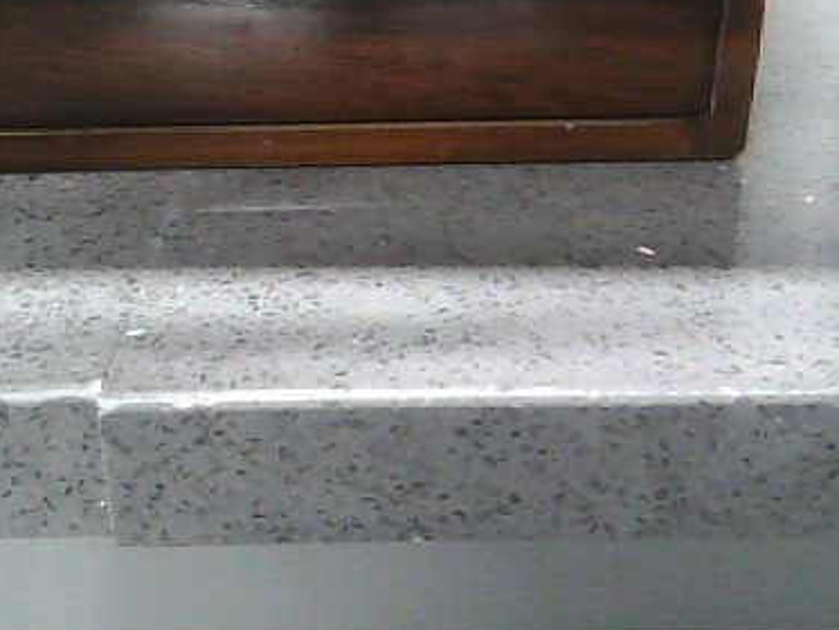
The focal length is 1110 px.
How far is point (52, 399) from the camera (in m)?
0.241
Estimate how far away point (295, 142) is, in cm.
34.6
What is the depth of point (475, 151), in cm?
34.6
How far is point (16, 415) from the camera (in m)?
0.242
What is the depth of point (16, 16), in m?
0.328
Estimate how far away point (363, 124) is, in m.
0.345
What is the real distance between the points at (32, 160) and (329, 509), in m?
0.159
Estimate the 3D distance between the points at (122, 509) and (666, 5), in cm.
20.7
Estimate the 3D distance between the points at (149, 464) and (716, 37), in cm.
20.6
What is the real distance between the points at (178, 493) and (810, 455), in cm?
13.9
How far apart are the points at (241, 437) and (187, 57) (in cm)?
13.6
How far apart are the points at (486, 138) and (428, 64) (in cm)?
3.0
